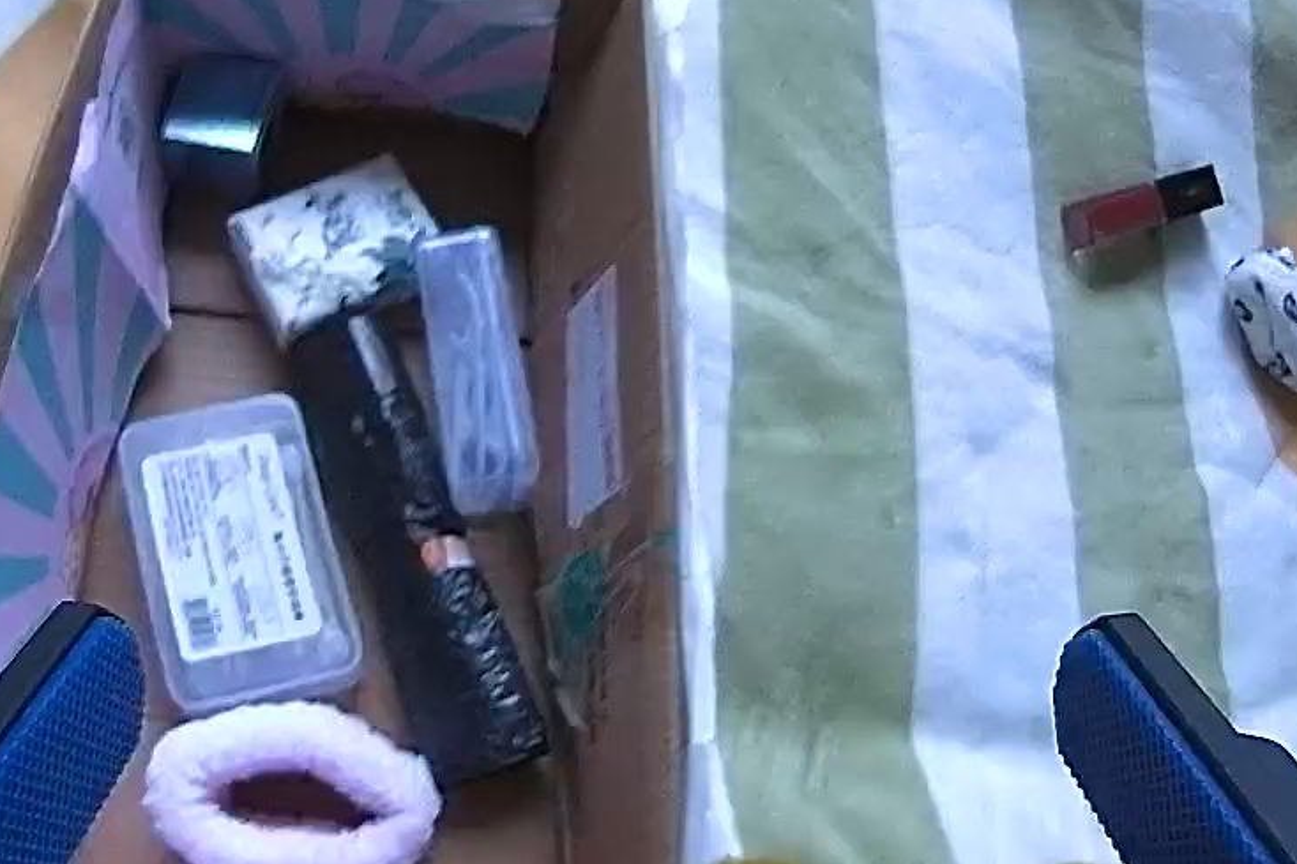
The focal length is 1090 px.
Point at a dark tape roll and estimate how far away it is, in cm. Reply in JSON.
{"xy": [214, 121], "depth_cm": 34.4}
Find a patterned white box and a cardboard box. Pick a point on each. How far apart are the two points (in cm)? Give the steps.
Patterned white box: at (329, 244), depth ≈ 34.7 cm
Cardboard box: at (612, 359), depth ≈ 29.3 cm
Offset in the image plane ≈ 9.8 cm
Depth offset = 34.7 − 29.3 = 5.4 cm
Distance = √(offset in the image plane² + depth offset²) = √(9.8² + 5.4²) = 11.2 cm
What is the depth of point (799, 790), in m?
0.322
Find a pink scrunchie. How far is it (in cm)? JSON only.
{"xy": [295, 799], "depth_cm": 26.8}
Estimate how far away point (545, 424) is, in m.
0.330
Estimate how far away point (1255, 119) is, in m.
0.472
